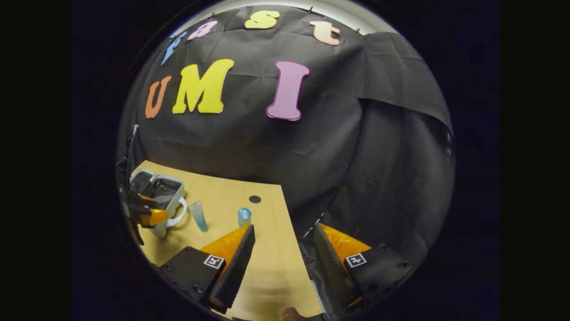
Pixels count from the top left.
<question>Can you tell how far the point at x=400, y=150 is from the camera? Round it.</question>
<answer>54 cm</answer>
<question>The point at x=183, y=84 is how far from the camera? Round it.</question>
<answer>48 cm</answer>
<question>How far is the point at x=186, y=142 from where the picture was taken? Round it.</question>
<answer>64 cm</answer>
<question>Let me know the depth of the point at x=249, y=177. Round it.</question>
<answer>81 cm</answer>
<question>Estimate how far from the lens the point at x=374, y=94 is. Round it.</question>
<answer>58 cm</answer>
